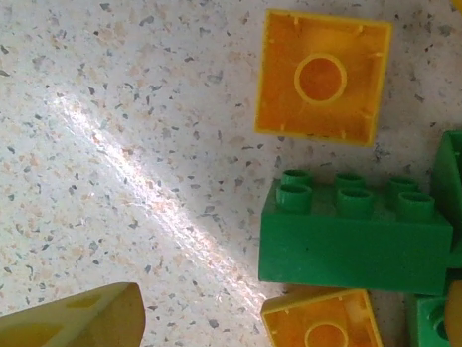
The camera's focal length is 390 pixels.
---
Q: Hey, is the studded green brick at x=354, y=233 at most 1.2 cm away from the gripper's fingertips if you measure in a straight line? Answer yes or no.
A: No
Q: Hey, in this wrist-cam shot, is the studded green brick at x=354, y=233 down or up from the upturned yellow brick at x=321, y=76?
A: Down
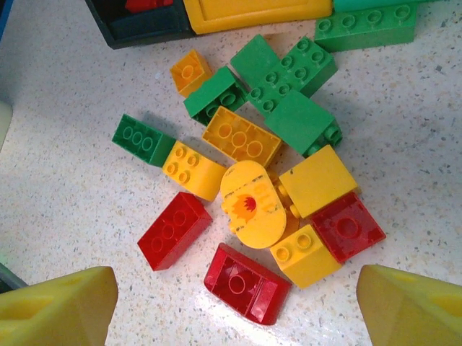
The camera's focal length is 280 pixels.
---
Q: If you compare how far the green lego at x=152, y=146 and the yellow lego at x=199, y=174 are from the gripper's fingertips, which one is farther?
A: The green lego
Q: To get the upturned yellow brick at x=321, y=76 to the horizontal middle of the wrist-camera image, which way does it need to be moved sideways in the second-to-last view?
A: Left
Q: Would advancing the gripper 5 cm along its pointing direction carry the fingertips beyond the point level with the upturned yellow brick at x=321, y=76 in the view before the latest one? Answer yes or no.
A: Yes
